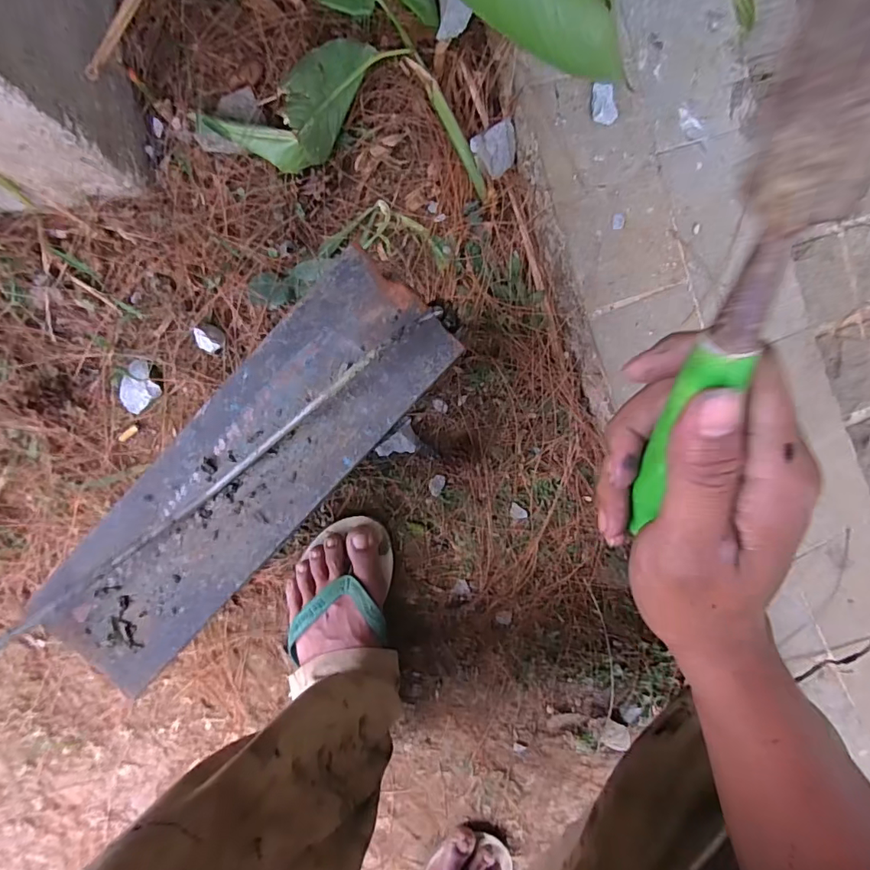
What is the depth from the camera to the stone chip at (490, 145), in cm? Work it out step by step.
Opposite edges: (473, 158), (515, 134)
Real span across the line of sight ≈ 4.6 cm
Span in the image = √((515 − 473)² + (158 − 134)²) = 48 px
Focal length ≈ 490 px
Depth = focal length × real span ÷ span in the image = 490 × 4.6 ÷ 48 = 47.0 cm
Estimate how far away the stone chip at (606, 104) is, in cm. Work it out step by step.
Opposite edges: (603, 83), (606, 126)
Real span across the line of sight ≈ 3.7 cm
Span in the image = √((606 − 603)² + (126 − 83)²) = 43 px
Depth = focal length × real span ÷ span in the image = 490 × 3.7 ÷ 43 = 42.2 cm
